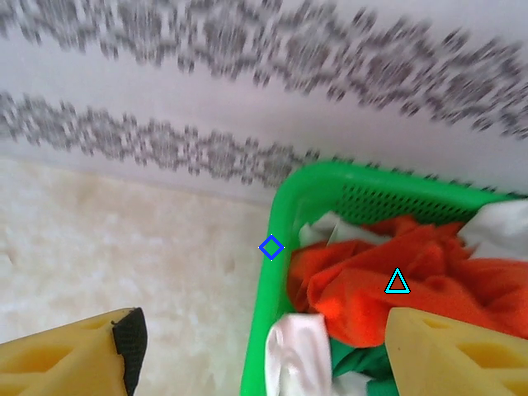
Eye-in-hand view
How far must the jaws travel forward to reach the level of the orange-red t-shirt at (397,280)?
8.8 centimeters.

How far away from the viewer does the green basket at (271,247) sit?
That's 26.0 centimeters.

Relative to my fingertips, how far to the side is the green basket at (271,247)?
0.6 centimeters to the right to line up with the green basket at (271,247).

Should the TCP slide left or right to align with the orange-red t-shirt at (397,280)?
The orange-red t-shirt at (397,280)? right.

